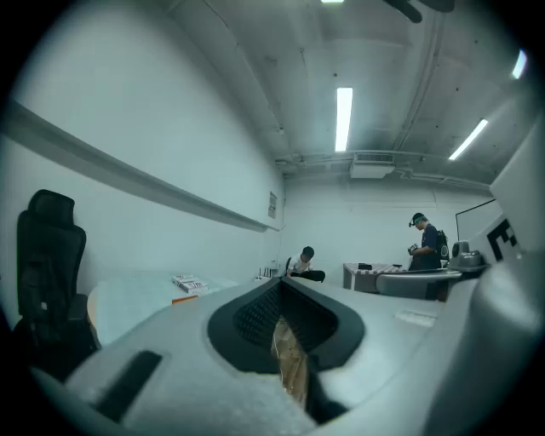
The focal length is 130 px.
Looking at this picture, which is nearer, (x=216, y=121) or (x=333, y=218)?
(x=216, y=121)

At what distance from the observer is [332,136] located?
7.043 feet

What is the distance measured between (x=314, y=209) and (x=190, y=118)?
9.982 feet

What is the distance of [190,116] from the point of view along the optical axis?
925 mm

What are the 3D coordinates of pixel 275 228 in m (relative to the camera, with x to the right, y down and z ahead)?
(0.035, 0.273, 3.026)

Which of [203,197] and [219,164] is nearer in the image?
[203,197]

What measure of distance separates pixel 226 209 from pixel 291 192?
7.627ft

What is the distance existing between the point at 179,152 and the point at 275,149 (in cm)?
207.2

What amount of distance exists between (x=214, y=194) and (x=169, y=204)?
0.474 meters

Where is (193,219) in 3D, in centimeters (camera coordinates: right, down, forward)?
(-86.3, 2.3, 125.2)

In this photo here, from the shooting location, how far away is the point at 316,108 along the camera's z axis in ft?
5.390

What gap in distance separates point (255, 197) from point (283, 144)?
50.13 inches

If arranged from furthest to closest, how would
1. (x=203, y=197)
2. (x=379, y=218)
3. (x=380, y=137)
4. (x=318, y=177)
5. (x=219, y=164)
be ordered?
(x=318, y=177) → (x=379, y=218) → (x=380, y=137) → (x=219, y=164) → (x=203, y=197)

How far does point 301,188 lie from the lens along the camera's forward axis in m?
3.441

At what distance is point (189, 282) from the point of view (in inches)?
29.63

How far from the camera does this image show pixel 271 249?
297.4 cm

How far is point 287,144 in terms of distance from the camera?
7.483ft

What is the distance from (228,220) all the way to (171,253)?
893 millimetres

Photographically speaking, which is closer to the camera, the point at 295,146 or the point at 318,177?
the point at 295,146

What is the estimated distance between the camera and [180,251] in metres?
1.093

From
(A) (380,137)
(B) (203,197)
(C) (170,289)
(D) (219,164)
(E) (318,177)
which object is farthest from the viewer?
(E) (318,177)

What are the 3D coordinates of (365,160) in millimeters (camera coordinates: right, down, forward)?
(1933, -1197, 2246)

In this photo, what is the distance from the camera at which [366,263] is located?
8.391 feet
